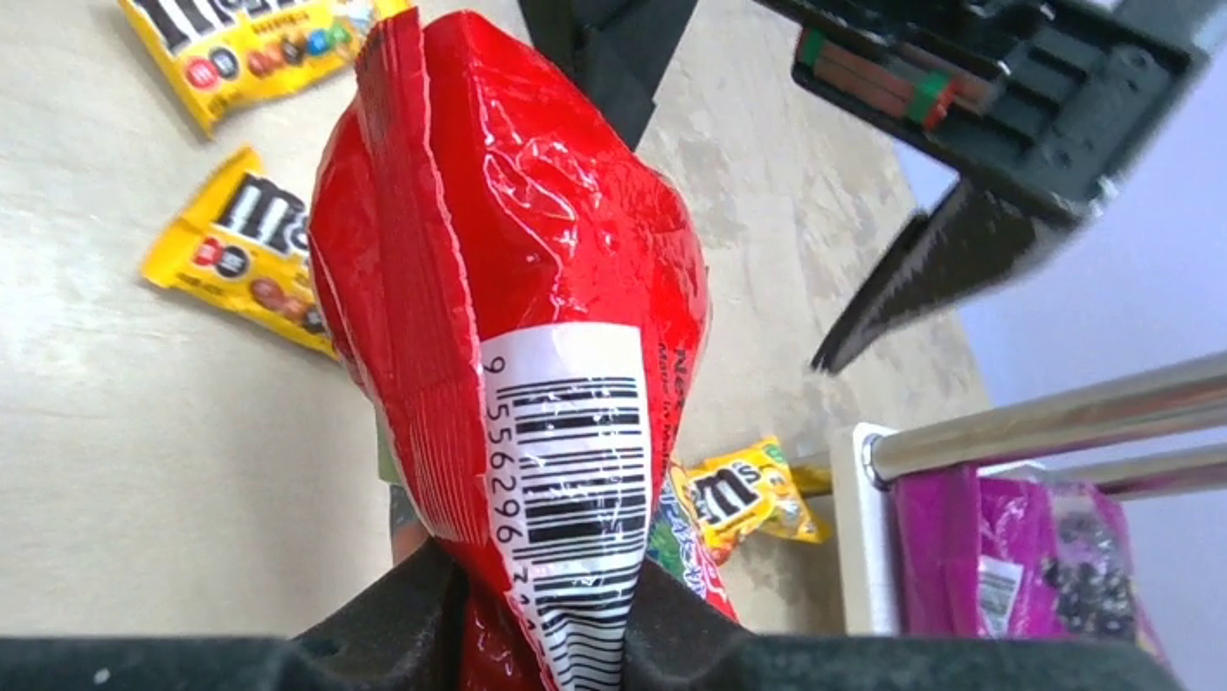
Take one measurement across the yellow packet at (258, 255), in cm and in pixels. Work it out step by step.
True size ≈ 5.1 cm
Opposite edges: (236, 312), (286, 190)
Apparent size = √((286 − 236)² + (312 − 190)²) = 132 px
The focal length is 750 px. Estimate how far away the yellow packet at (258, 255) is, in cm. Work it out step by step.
Distance = focal length × true size ÷ apparent size = 750 × 5.1 ÷ 132 = 29.0 cm
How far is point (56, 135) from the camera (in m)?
0.277
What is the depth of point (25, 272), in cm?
26.2
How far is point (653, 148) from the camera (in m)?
0.449
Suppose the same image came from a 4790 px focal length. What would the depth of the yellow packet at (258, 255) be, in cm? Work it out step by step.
Distance = focal length × true size ÷ apparent size = 4790 × 5.1 ÷ 132 = 185.1 cm
